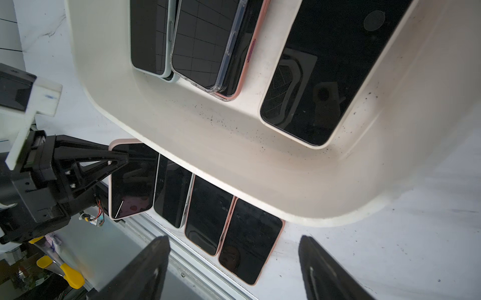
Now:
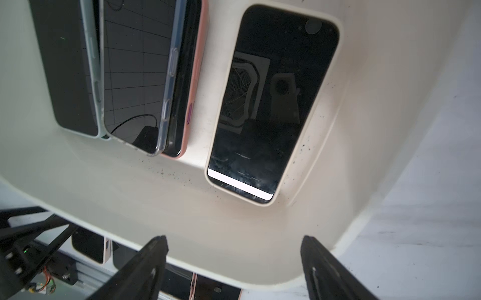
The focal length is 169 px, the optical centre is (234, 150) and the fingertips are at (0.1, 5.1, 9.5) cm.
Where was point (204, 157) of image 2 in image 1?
[255, 104]
